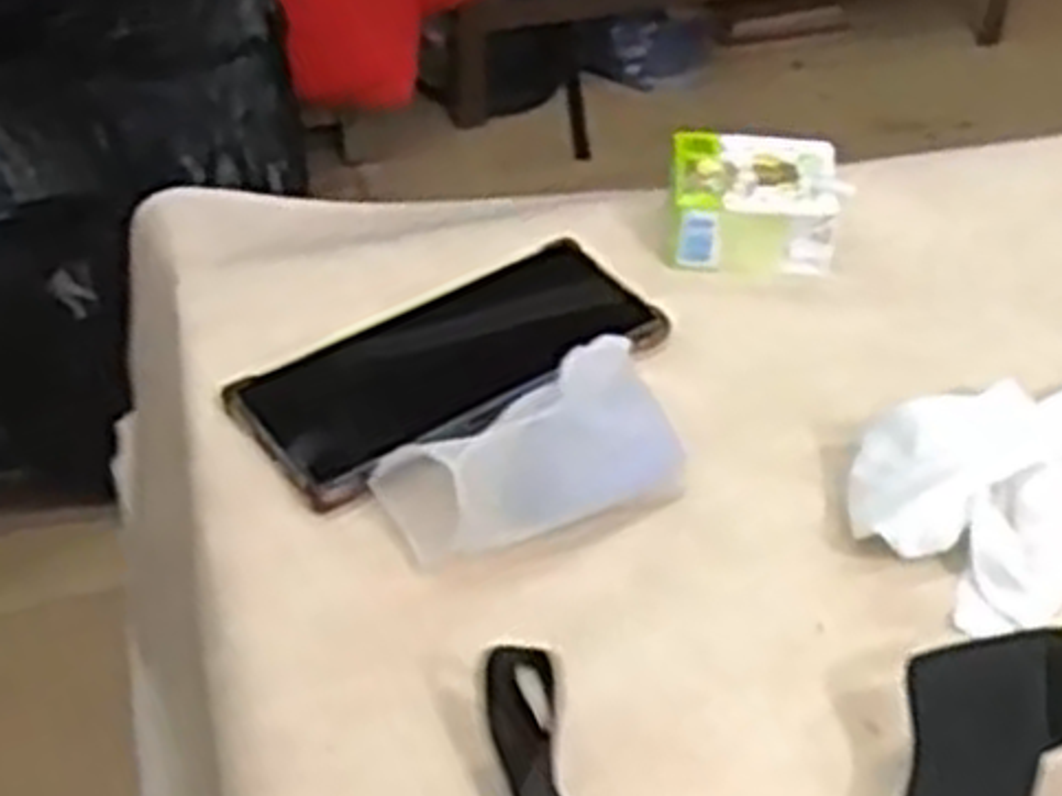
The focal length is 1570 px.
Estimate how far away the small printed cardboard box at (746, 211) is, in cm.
71.4
